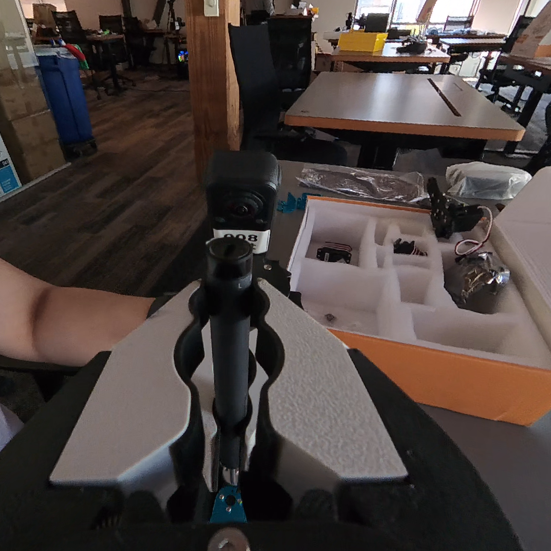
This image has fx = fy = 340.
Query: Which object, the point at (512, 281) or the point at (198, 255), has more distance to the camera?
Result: The point at (198, 255)
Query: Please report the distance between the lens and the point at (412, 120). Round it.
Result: Roughly 128 cm
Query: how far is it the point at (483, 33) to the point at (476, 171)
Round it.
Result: Roughly 626 cm
